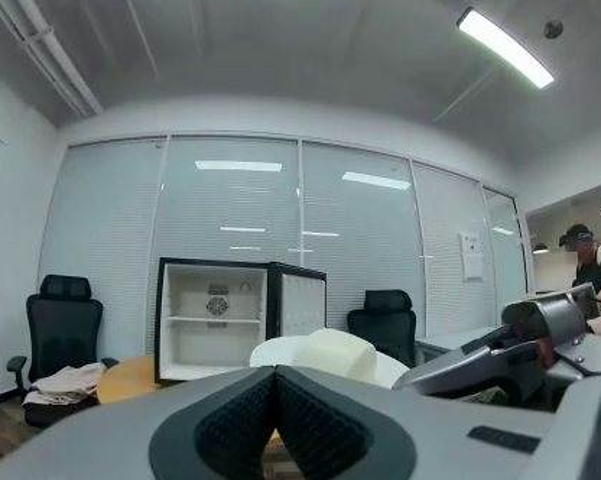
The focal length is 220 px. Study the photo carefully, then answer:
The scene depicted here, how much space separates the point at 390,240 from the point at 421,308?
0.60 metres

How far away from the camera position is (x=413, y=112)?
2198 mm

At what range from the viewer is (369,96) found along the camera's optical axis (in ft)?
6.85

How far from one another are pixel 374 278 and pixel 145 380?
151.3cm

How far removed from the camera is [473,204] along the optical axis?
2101mm

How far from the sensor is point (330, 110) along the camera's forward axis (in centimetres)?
191.5

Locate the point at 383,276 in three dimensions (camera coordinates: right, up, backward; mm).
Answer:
(630, -270, -1599)

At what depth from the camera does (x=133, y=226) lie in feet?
4.17

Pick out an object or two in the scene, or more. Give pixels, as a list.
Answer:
- plate (276, 352)
- fridge (233, 318)

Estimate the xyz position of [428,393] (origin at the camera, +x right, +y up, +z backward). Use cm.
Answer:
(8.7, -9.8, -11.5)

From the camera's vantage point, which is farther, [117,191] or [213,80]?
[213,80]

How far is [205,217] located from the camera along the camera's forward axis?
1.41 meters

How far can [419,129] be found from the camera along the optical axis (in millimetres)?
2154

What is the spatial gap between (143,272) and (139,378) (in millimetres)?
825

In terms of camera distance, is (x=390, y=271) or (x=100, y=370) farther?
(x=390, y=271)

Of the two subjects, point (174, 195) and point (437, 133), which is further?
point (437, 133)

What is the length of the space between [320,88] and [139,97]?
172.6 centimetres

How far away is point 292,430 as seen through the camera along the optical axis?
7.9 centimetres
